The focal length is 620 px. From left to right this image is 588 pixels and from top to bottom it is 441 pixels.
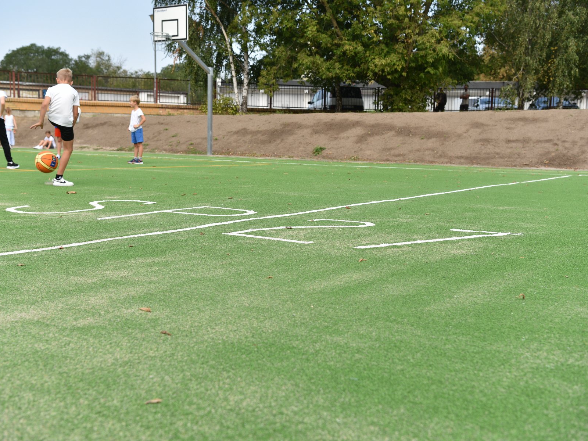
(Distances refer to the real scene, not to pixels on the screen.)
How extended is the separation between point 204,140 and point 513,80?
1901cm

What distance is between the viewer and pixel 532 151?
2415cm

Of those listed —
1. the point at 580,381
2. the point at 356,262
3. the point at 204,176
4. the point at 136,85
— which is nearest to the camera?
the point at 580,381

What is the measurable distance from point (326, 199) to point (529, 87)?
30.6m

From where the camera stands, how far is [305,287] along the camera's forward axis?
410 cm

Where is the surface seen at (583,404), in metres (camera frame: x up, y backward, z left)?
(-0.71, -2.40, -1.11)

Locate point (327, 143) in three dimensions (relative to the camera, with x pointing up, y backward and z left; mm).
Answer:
(3516, -28229, -1550)

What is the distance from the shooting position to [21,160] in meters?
18.8

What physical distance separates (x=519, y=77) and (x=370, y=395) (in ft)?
125

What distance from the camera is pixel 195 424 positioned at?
85.8 inches

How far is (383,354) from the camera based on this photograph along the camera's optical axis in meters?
2.88

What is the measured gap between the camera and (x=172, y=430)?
2.13 meters

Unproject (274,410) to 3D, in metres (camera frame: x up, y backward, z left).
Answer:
(-0.71, -2.30, 0.07)

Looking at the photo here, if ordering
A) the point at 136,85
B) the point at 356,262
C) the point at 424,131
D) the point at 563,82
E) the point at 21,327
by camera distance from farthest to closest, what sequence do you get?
the point at 136,85, the point at 563,82, the point at 424,131, the point at 356,262, the point at 21,327

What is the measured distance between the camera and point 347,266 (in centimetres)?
479

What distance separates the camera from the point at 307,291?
4.00 m

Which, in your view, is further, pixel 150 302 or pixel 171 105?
pixel 171 105

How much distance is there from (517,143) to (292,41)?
17.0 m

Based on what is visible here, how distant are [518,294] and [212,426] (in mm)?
2560

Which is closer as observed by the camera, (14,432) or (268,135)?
(14,432)

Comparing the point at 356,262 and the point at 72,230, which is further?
the point at 72,230

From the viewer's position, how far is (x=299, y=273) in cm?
452

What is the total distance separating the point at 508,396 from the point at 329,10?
35.8 metres
